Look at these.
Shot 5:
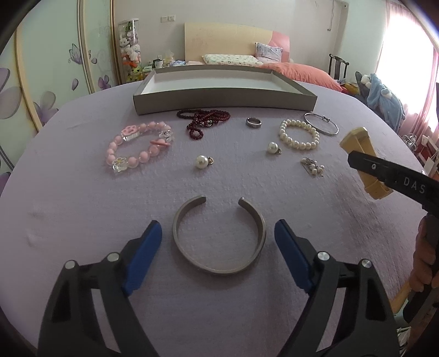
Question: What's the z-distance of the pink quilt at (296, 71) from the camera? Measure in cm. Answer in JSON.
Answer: {"estimate_cm": 103.5}

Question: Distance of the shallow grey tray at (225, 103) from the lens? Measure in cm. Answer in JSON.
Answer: {"estimate_cm": 24.7}

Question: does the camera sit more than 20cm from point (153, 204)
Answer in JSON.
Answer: {"estimate": false}

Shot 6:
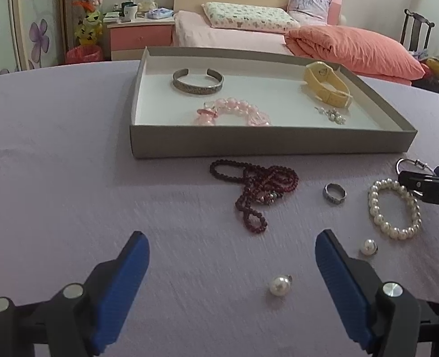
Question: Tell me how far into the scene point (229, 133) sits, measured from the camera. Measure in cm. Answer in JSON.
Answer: {"estimate_cm": 23.0}

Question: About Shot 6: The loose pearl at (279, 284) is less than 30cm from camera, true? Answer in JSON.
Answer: {"estimate": true}

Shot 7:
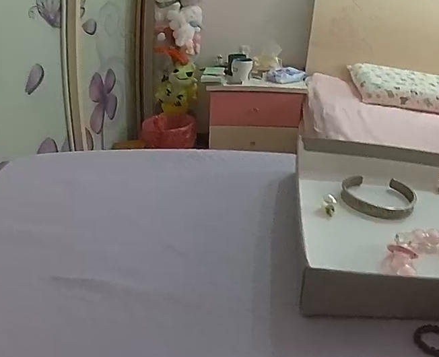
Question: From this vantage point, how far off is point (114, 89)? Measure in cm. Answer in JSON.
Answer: {"estimate_cm": 186.7}

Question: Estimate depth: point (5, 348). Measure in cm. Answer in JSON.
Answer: {"estimate_cm": 21.3}

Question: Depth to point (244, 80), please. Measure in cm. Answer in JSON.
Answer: {"estimate_cm": 197.4}

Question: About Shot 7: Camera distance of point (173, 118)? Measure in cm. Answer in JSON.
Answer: {"estimate_cm": 208.1}

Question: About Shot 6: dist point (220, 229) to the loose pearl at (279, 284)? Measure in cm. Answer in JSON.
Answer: {"estimate_cm": 5.8}

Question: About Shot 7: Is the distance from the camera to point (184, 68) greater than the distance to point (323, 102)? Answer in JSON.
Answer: {"estimate": true}

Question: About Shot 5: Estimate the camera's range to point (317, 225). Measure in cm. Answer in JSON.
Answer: {"estimate_cm": 12.8}

